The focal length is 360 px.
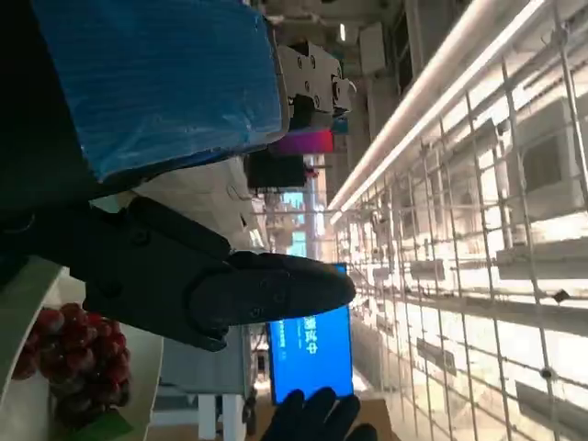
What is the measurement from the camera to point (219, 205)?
2.70m

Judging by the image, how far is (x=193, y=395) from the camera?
1171 mm

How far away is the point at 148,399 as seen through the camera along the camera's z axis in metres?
0.38

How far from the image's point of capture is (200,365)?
1.16 m

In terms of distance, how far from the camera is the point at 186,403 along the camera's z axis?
1177 mm

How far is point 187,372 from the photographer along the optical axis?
3.790 ft

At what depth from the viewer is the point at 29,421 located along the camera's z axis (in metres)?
0.27

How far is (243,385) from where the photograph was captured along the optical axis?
3.769ft

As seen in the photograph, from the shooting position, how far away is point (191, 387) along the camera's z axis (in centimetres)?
115.1
